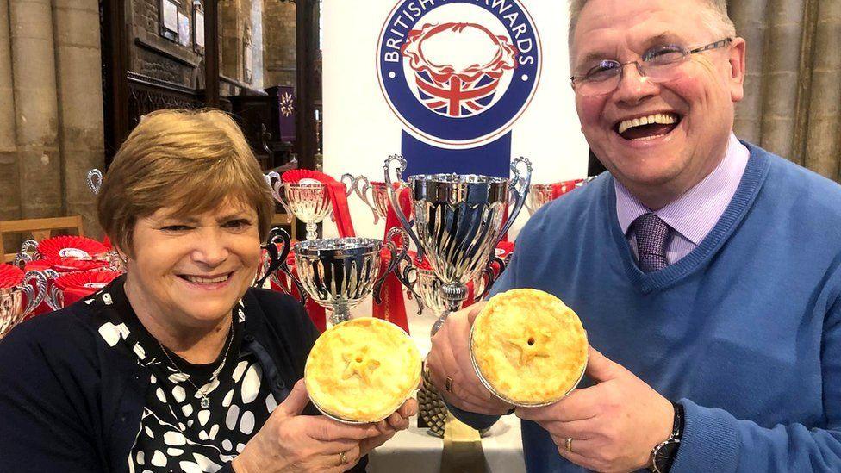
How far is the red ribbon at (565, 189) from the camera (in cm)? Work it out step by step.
Edges: (551, 198), (586, 180)
True span ~ 17.0 cm
Span in the image = sqrt((586 - 551)**2 + (198 - 180)**2) = 39 px
Focal length ~ 560 px
Depth = focal length * true span / span in the image = 560 * 17.0 / 39 = 244.1 cm
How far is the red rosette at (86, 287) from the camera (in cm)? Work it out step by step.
Edges: (55, 301), (119, 272)
True span ~ 19.5 cm
Span in the image = sqrt((119 - 55)**2 + (301 - 272)**2) = 70 px
Depth = focal length * true span / span in the image = 560 * 19.5 / 70 = 156.0 cm
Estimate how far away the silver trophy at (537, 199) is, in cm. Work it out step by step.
Edges: (533, 184), (533, 214)
True span ~ 13.1 cm
Span in the image = 214 - 184 = 30 px
Depth = focal length * true span / span in the image = 560 * 13.1 / 30 = 244.5 cm
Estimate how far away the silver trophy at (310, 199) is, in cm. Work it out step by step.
Edges: (270, 187), (348, 187)
True span ~ 31.8 cm
Span in the image = 348 - 270 = 78 px
Depth = focal length * true span / span in the image = 560 * 31.8 / 78 = 228.3 cm
